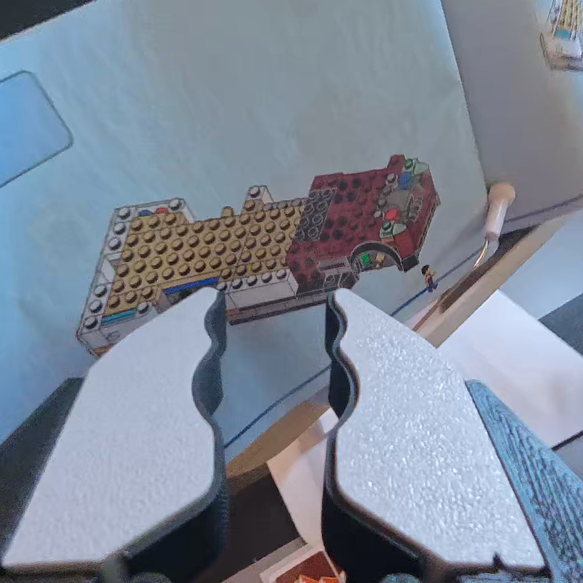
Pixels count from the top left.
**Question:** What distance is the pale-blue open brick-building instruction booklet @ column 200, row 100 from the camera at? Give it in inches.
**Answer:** 5.3 inches

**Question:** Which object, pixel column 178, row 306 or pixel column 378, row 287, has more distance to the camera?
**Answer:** pixel column 378, row 287

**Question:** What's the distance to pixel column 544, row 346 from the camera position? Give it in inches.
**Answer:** 13.9 inches

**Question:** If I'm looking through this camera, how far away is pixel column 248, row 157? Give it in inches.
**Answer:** 5.6 inches

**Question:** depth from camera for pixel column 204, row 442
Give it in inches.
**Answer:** 3.1 inches

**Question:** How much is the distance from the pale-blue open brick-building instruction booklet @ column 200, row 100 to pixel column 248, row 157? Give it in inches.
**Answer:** 0.8 inches

